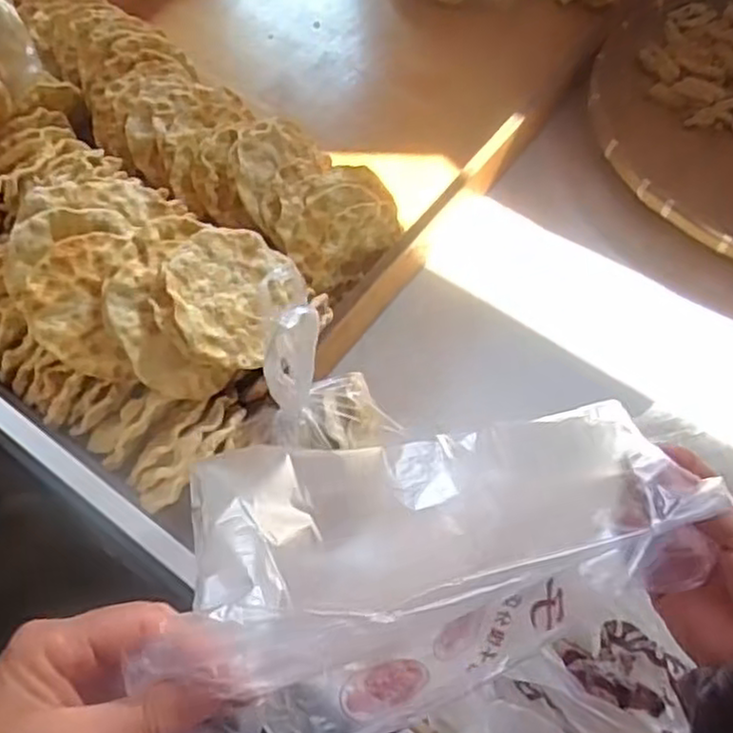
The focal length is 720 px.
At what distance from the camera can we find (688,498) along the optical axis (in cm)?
37.6

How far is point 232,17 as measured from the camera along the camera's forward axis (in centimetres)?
109.1

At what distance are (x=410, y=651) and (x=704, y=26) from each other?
98.3 cm

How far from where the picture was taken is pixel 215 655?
297mm

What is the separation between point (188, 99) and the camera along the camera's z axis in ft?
2.747

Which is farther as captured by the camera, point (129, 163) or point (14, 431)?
point (129, 163)

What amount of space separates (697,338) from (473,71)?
1.551 feet

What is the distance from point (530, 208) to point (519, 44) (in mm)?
256

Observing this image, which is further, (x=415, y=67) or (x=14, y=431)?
(x=415, y=67)

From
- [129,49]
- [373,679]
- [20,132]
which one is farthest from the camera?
[129,49]

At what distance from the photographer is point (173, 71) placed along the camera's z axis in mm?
879

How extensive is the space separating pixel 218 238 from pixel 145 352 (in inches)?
4.68

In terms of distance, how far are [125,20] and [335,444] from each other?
639 millimetres

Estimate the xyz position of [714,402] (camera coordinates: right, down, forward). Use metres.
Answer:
(0.377, 0.039, 0.784)

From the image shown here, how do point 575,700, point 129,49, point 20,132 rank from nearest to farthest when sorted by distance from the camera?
point 575,700, point 20,132, point 129,49

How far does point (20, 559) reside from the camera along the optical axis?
1.489 metres

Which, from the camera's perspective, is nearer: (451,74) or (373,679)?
(373,679)

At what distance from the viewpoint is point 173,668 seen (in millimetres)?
292

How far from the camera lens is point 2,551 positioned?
1.470 m

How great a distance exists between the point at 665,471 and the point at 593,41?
768 millimetres

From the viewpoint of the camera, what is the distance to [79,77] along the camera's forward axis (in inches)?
34.78

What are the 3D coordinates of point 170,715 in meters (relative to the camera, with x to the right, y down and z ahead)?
(-0.079, 0.141, 0.293)

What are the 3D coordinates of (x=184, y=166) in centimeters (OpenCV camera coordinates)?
(-20.3, -22.3, 80.7)
